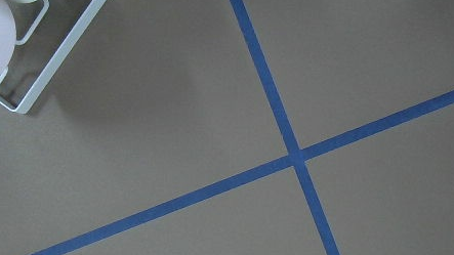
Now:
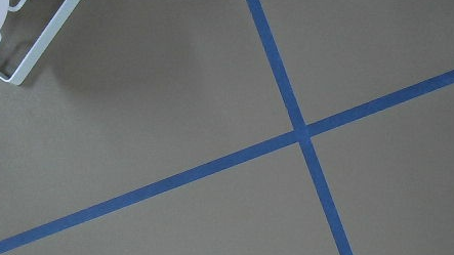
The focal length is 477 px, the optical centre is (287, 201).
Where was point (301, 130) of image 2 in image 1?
[296, 154]
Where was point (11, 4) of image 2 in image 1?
[18, 38]
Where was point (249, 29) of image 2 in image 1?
[245, 58]
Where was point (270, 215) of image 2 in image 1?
[266, 237]
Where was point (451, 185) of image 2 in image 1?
[442, 206]
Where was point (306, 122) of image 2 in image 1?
[301, 146]
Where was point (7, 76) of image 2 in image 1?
[14, 106]
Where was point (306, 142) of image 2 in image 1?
[301, 166]
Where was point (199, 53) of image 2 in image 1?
[197, 82]
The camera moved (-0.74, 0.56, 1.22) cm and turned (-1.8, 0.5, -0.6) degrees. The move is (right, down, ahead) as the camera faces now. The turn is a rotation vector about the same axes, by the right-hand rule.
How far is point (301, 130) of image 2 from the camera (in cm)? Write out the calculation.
Same point in image 1: (296, 154)
Lens distortion: small
With the camera's turn undone = (296, 154) rotated by (1.8, -0.5, 0.6) degrees = (292, 139)
Shift in x = 292 − 301 = -9 px, too small to triangulate
Depth ≈ 37.8 cm
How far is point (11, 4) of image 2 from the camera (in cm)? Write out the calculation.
Same point in image 1: (18, 38)
Lens distortion: small
With the camera's turn undone = (18, 38) rotated by (1.8, -0.5, 0.6) degrees = (11, 17)
Shift in y = 17 − 4 = 13 px
Pixels from centre = 17 − 201 = -184 px
Depth = (focal length × move down − pixels from centre × move ahead) / shift = (477 × 0.56 − (-184) × 1.22) / 13 = (267.12 − (-224.48)) / 13 = 491.6 / 13 = 37.8 cm
